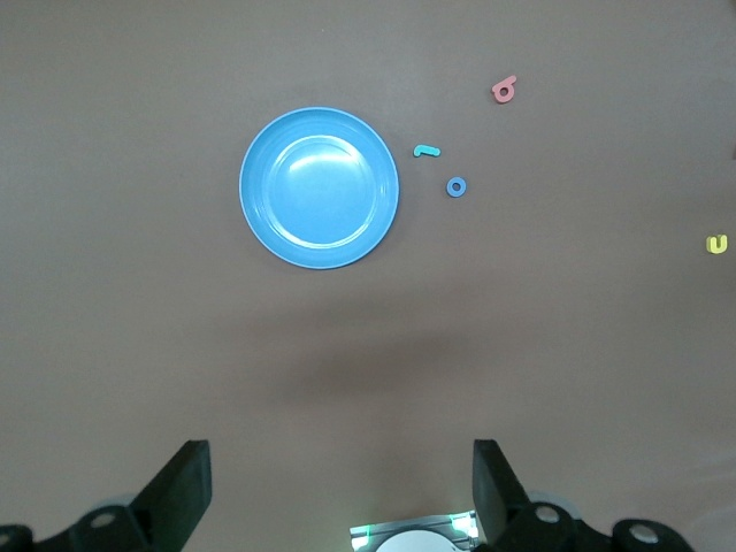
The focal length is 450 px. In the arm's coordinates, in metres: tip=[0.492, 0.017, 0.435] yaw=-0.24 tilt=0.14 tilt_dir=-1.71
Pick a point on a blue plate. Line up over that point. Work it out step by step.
Blue plate: pixel (320, 189)
Where the gripper would land: (358, 254)
Gap right in the image ≈ -0.047 m
Gap up in the image ≈ 0.083 m
Image right, in the arm's axes = (cos(yaw), sin(yaw)) = (cos(-0.24), sin(-0.24)) = (0.971, -0.238)
Image up, in the arm's axes = (-sin(yaw), cos(yaw)) = (0.238, 0.971)
Move = gap right × image right + gap up × image up = -0.047 × (0.971, -0.238) + 0.083 × (0.238, 0.971) = (-0.026, 0.092) m
Target = tip + move = (0.492, 0.017) + (-0.026, 0.092) = (0.466, 0.109) m
Distance to move = √((-0.026)² + 0.092²) = 0.096 m
Lined up before the move (within 0.02 m)? 0.096 ≥ 0.02, so no
